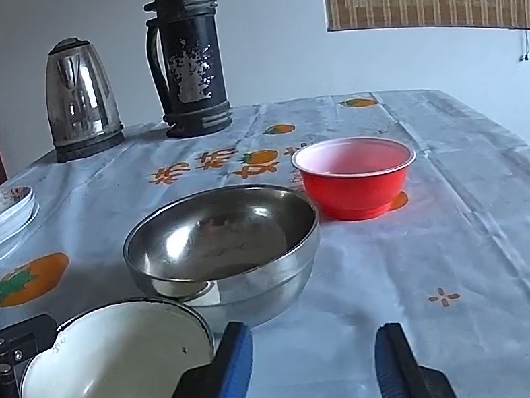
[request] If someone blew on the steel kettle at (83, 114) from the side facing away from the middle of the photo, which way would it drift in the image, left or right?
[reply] Right
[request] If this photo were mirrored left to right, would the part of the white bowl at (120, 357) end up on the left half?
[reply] No
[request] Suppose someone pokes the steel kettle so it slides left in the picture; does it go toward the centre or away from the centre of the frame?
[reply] Away from the centre
